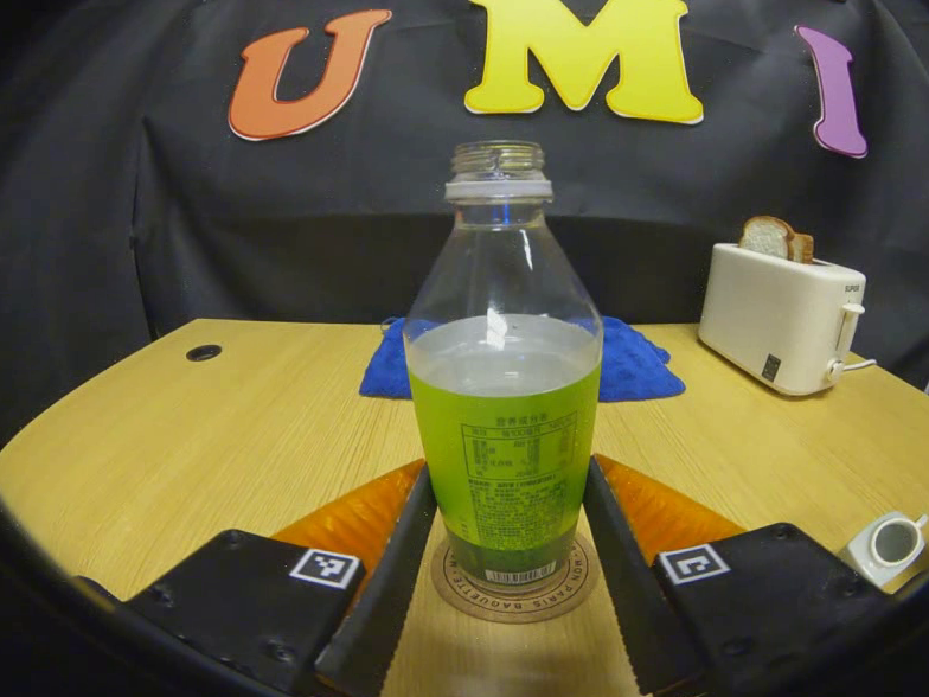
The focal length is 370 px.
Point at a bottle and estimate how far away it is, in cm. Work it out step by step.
Position in the image: (501, 325)
Edges: (408, 366), (600, 366)
Apparent size = 600 - 408 = 192 px
Actual size ≈ 5.0 cm
Distance from the camera = focal length · actual size / apparent size = 370 · 5.0 / 192 = 9.6 cm
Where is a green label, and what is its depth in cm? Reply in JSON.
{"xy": [507, 443], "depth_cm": 8.7}
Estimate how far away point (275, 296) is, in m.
0.487
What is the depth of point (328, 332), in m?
0.461
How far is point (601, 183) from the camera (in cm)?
41.7
